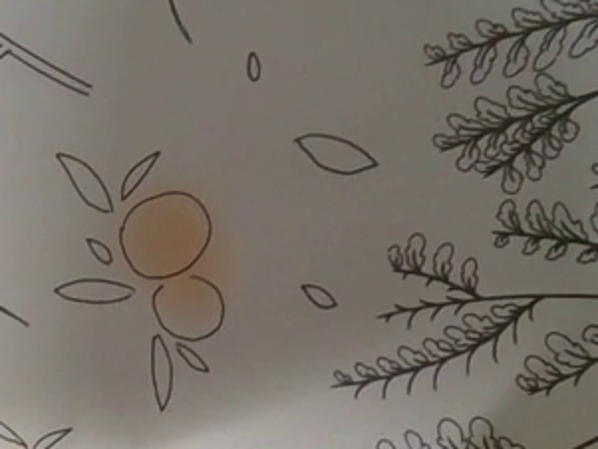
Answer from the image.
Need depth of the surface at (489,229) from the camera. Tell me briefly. The distance between the lens and the surface at (489,229) is 9.4 cm.
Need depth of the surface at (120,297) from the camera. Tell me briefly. The distance between the lens and the surface at (120,297) is 10.2 cm.
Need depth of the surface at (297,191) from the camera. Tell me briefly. The distance between the lens and the surface at (297,191) is 9.8 cm.
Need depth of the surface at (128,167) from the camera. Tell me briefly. The distance between the lens and the surface at (128,167) is 10.1 cm.
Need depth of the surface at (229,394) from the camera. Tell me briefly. The distance between the lens and the surface at (229,394) is 10.0 cm.
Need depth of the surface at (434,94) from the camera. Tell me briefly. The distance between the lens and the surface at (434,94) is 9.5 cm.
